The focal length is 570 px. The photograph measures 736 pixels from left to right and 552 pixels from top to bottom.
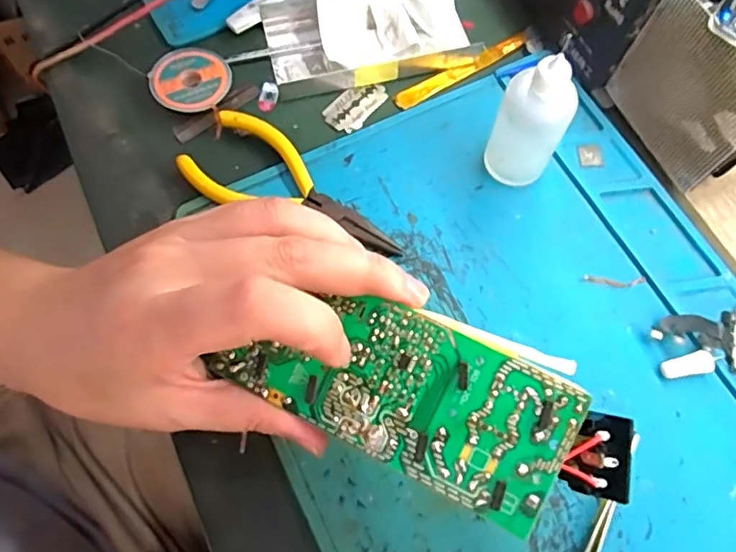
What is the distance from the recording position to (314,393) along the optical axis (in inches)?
8.58

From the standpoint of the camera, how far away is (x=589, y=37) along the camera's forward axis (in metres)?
0.32

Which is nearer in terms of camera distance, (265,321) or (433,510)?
(265,321)

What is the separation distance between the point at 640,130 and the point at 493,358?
202 millimetres

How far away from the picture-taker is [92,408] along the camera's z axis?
0.22m

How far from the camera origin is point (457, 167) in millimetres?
325

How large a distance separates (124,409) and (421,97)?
23.9 centimetres

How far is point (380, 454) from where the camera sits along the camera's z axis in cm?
21.3

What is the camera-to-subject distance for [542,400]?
0.20 metres

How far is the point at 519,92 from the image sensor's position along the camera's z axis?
269 millimetres

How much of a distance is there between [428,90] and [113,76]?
0.19 metres

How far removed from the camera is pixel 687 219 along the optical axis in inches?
12.47

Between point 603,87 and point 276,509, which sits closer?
point 276,509

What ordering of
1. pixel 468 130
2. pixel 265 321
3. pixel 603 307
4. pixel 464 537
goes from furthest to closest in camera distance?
pixel 468 130
pixel 603 307
pixel 464 537
pixel 265 321

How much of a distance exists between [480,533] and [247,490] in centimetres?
10.7

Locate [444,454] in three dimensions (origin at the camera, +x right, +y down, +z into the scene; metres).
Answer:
(0.028, 0.065, 0.210)

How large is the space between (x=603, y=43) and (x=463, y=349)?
208 millimetres

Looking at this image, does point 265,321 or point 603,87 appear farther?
point 603,87

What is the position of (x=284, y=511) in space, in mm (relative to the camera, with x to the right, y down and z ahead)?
(-38, 108, 265)

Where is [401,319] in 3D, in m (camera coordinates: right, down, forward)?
(0.013, 0.016, 0.215)

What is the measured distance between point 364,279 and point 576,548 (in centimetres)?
16.0

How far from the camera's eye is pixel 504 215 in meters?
0.32

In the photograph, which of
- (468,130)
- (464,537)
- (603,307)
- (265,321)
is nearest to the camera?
(265,321)
